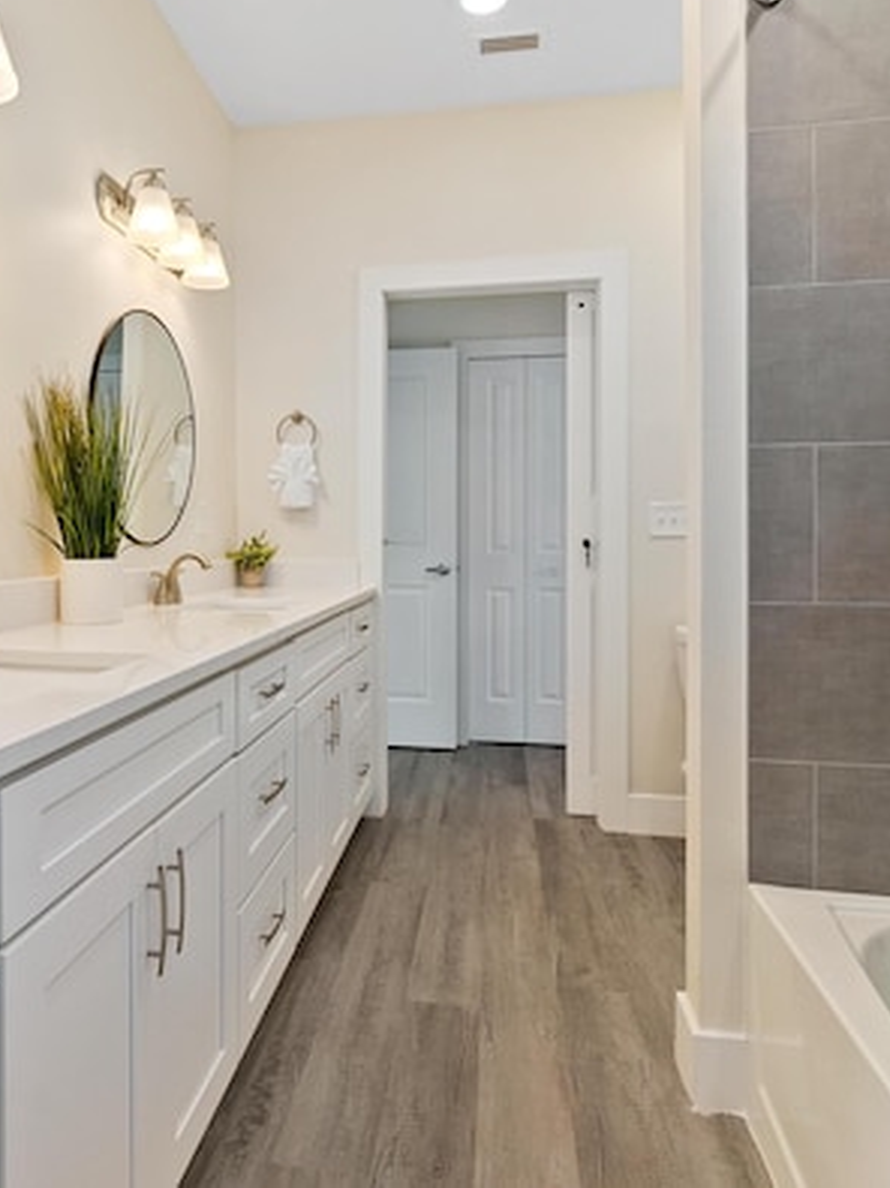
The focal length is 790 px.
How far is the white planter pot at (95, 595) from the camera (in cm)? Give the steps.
Edges: (90, 558), (90, 625)
Actual size ≈ 14.6 cm
Size in the image = 625 − 558 = 67 px
Depth = focal length × actual size / size in the image = 790 × 14.6 / 67 = 172.1 cm
